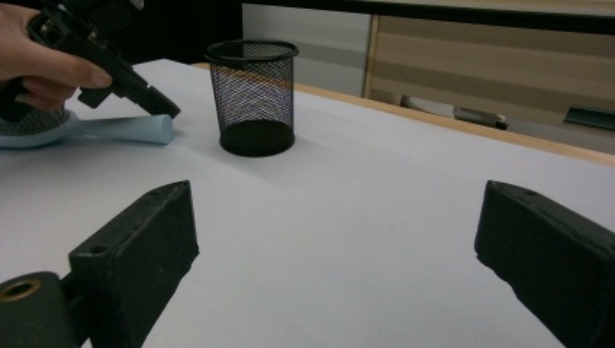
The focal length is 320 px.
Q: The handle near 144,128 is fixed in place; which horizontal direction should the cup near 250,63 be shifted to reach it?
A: left
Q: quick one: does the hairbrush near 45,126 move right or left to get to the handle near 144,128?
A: right
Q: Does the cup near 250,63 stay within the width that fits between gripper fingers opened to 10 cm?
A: Yes.
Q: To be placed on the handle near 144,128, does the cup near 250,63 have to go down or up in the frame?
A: down
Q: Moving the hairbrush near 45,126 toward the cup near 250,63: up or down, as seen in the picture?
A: up
